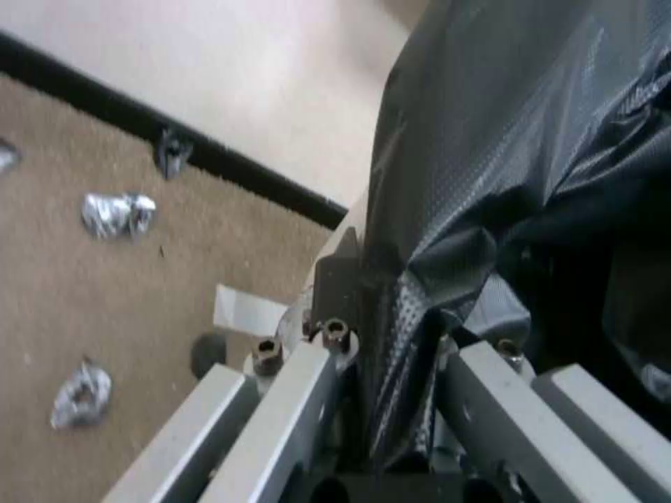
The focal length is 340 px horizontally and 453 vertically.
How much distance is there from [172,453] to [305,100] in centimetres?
49.4

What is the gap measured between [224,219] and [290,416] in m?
0.56

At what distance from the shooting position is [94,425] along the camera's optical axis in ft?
1.30

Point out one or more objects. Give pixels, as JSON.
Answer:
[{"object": "bag", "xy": [523, 140]}]

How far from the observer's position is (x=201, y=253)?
548 mm

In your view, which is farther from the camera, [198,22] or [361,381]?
[198,22]

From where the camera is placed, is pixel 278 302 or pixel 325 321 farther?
pixel 278 302

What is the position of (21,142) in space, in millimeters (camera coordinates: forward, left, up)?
(460, 427, 114)

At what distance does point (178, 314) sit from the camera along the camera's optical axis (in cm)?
49.5

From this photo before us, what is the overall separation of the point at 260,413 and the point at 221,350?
18.48 inches

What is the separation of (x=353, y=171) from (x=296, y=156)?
0.10m

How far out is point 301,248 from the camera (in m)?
0.67

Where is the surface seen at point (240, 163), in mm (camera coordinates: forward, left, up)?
(603, 166, 120)

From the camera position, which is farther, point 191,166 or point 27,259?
point 191,166

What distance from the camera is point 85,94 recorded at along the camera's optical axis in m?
0.51

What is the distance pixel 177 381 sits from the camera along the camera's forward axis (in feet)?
1.51

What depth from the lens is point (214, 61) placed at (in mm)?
474

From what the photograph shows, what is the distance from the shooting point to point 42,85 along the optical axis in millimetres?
493
